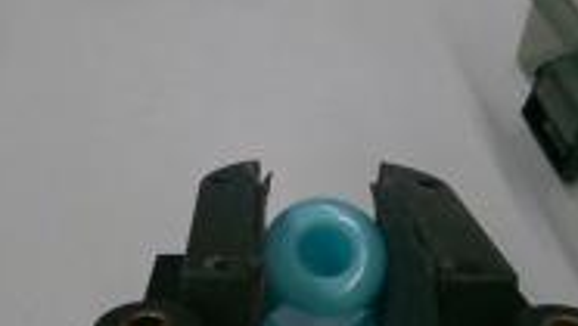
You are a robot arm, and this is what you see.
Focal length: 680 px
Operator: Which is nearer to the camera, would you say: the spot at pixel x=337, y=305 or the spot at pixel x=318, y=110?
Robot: spot at pixel x=337, y=305
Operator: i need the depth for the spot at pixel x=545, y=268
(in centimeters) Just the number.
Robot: 19.2
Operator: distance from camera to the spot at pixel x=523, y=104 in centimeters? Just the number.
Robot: 20.9
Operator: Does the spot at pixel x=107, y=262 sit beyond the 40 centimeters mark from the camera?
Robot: No
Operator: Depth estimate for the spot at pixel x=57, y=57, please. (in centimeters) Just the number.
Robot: 24.6
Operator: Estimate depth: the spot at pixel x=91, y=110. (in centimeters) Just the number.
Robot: 23.2
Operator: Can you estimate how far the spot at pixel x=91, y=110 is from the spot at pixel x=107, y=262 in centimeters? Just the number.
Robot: 5.9
